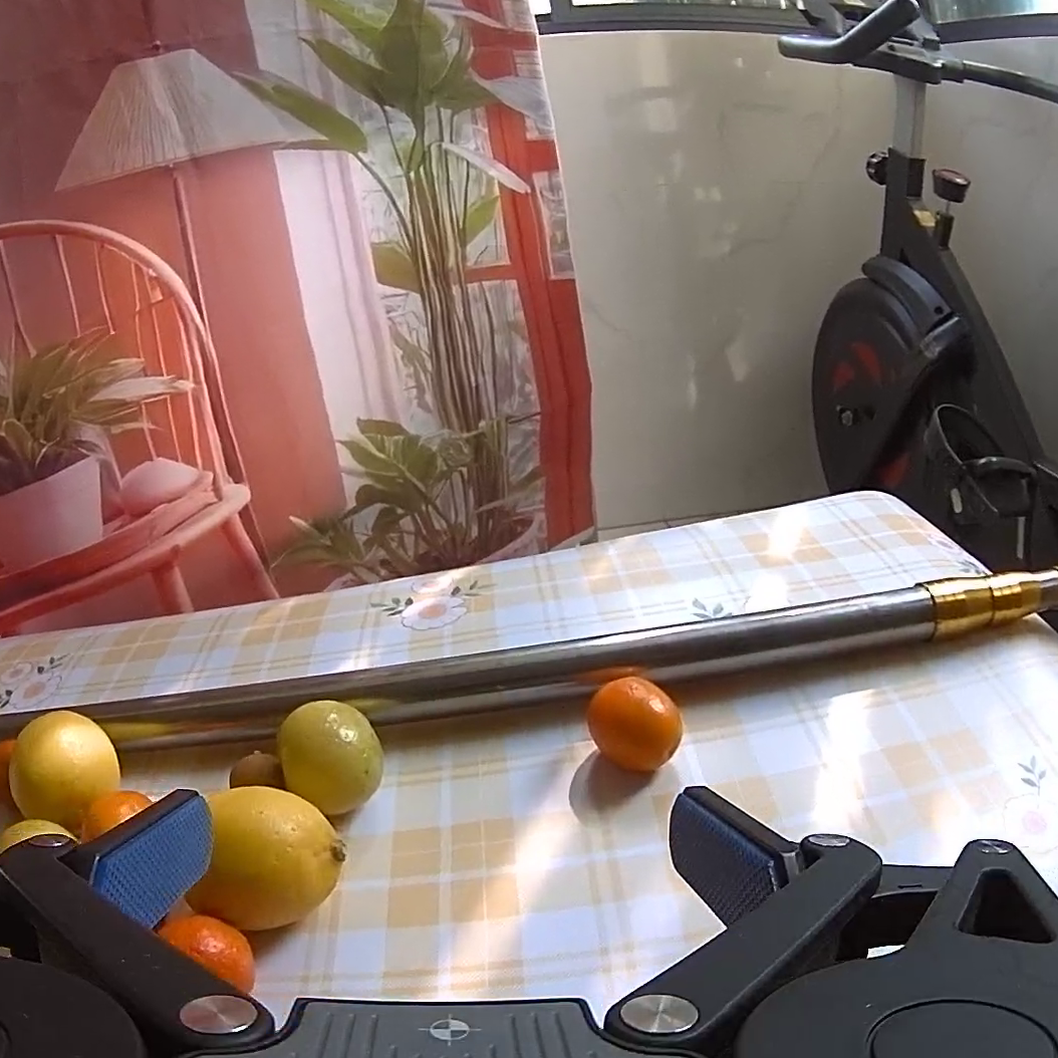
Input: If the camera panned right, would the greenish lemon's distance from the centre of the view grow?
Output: Yes
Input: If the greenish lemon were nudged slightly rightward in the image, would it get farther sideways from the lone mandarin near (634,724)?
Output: No
